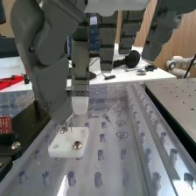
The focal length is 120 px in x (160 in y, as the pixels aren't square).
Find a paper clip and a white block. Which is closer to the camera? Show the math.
Paper clip: at (71, 122), depth ≈ 18.8 cm
White block: at (63, 146), depth ≈ 13.2 cm
Comparison: 13.2 < 18.8
Closer to the camera: white block
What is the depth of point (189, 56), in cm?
236.3
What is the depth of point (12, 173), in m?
0.116
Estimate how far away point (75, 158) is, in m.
0.125
